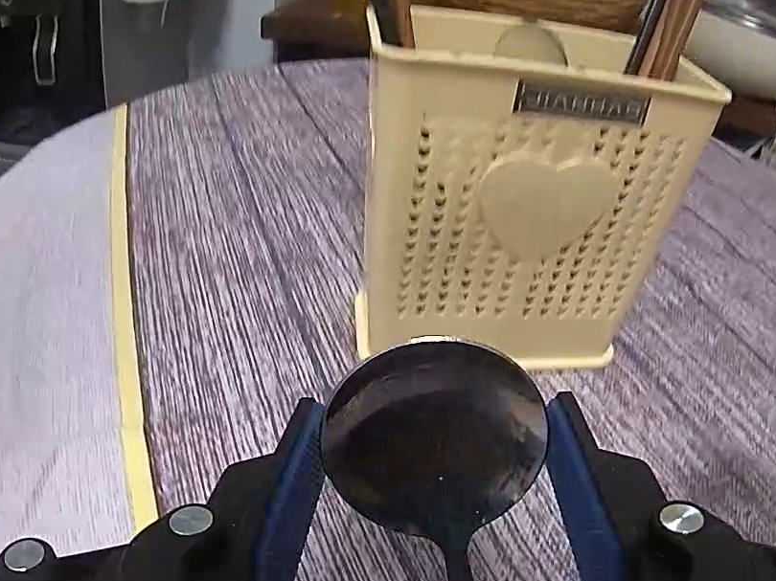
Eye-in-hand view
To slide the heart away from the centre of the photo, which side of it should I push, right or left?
Left
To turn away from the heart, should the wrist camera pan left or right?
Left
